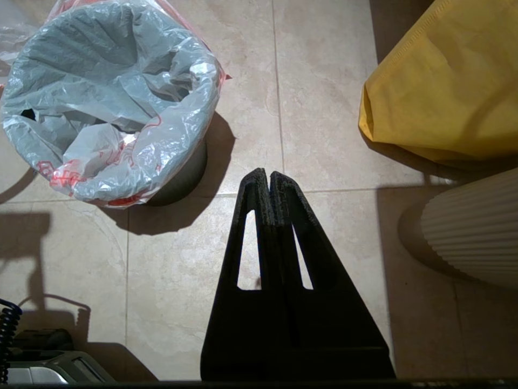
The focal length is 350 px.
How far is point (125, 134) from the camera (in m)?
0.57
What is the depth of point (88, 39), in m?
0.48
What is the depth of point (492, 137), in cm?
49.6
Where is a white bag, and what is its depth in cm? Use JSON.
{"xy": [110, 107], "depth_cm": 54.9}
